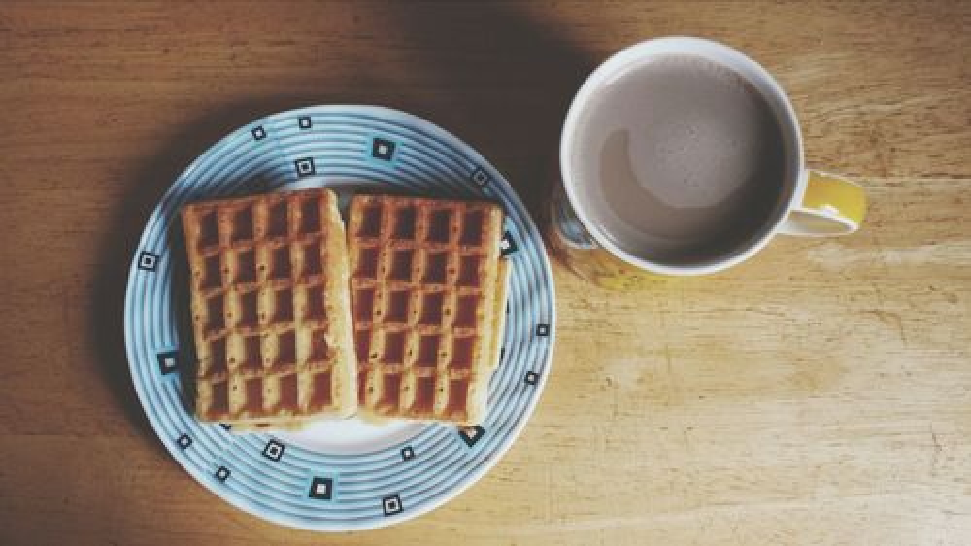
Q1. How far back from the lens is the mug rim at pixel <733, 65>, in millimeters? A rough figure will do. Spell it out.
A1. five hundred thirty-six millimetres

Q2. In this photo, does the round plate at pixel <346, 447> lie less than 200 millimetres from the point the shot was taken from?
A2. nope

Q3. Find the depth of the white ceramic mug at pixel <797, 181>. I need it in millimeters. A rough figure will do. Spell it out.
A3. five hundred twenty millimetres

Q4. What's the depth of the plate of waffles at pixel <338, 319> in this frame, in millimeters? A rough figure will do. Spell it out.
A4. five hundred sixty-four millimetres

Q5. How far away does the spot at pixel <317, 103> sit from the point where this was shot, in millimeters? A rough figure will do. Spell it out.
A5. six hundred three millimetres

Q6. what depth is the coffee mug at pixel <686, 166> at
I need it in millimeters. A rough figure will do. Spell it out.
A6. five hundred thirty-seven millimetres

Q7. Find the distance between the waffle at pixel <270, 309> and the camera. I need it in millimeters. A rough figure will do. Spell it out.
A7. five hundred seventy-three millimetres

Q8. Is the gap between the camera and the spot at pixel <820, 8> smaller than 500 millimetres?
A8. nope

